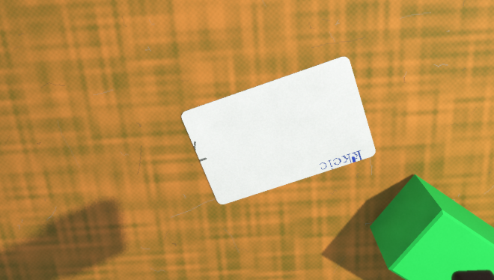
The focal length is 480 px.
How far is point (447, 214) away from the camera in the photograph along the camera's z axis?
21.0 centimetres

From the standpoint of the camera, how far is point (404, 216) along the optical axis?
0.23m

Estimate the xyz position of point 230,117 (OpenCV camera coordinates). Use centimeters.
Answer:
(-0.8, -1.1, 23.8)

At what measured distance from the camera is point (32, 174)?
0.824 ft

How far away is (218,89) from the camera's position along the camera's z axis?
0.23 metres

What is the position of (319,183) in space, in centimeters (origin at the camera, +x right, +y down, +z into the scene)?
(3.8, 2.2, 25.0)

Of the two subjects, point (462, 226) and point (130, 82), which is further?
point (130, 82)

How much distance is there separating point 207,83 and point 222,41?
0.070 feet

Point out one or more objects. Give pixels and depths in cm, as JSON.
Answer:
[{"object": "block", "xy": [449, 244], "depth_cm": 21.4}, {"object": "card", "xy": [281, 131], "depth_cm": 24.0}]

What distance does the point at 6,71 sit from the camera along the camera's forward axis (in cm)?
23.3

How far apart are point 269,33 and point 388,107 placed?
0.07 m

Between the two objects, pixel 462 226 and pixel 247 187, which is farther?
pixel 247 187

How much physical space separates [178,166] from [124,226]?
47 mm

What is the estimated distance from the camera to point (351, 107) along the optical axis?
235mm

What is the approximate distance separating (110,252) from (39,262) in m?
0.04

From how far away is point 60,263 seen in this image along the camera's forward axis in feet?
0.88

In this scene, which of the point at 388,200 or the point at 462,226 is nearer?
the point at 462,226

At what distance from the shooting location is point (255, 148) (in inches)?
9.57
